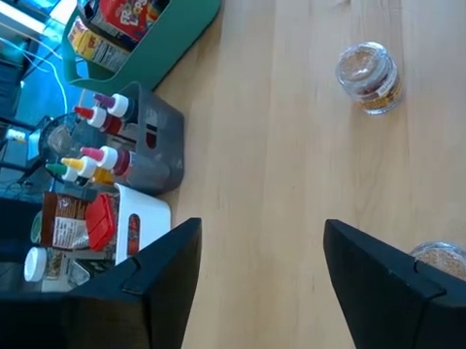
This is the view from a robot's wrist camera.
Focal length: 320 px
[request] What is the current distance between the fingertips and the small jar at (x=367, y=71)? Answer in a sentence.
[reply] Distance from the claw tips to the small jar at (x=367, y=71) is estimated at 18.3 cm.
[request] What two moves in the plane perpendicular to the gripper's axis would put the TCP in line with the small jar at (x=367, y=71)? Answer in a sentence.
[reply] The sideways and vertical offset from the gripper's axis to the small jar at (x=367, y=71) is 9.0 cm right and 5.1 cm up.
